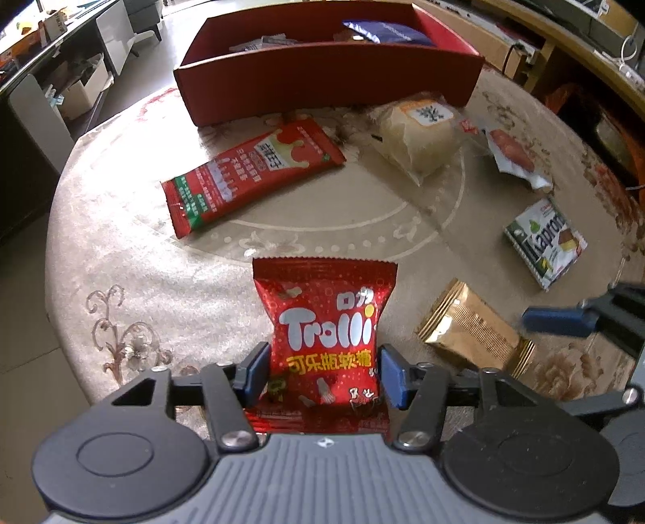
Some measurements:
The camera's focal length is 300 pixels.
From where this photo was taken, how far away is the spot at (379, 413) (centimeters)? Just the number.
12.7
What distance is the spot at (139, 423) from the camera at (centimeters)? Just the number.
5.9
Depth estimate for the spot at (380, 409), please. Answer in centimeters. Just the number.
12.8
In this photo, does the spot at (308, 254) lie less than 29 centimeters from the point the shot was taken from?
yes
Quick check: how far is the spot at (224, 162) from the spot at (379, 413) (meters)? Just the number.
0.198
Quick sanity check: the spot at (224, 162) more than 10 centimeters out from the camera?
yes
